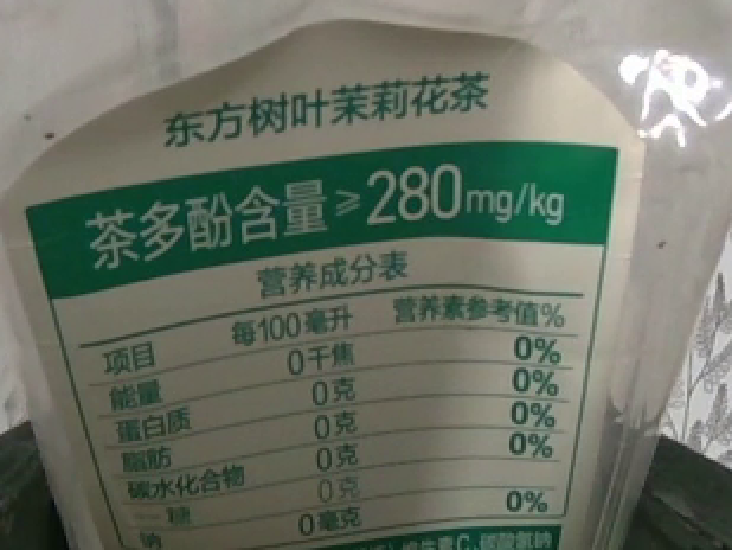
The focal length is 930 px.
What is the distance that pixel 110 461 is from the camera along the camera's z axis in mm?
71

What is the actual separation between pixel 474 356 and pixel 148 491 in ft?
0.090

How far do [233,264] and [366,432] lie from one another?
0.017 metres

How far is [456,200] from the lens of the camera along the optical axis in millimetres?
62

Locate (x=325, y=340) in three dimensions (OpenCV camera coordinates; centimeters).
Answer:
(-0.3, 0.5, 6.6)

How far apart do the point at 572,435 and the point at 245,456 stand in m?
0.026

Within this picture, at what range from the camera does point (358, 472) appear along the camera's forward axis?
7.2 cm

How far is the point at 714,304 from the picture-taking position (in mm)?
288

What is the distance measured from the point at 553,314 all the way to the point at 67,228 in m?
0.034

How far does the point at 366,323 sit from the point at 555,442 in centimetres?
2.0

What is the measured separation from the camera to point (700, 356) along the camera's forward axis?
0.290 meters

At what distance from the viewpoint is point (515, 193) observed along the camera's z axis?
63mm

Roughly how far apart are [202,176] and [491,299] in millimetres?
22

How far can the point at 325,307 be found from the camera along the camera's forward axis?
0.212 feet

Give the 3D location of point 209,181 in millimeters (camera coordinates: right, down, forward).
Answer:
(-10, -6, 60)

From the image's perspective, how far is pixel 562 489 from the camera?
77mm

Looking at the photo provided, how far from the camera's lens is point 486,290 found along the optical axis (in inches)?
2.58

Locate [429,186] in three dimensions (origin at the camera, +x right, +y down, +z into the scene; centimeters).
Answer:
(0.4, -0.6, 6.2)
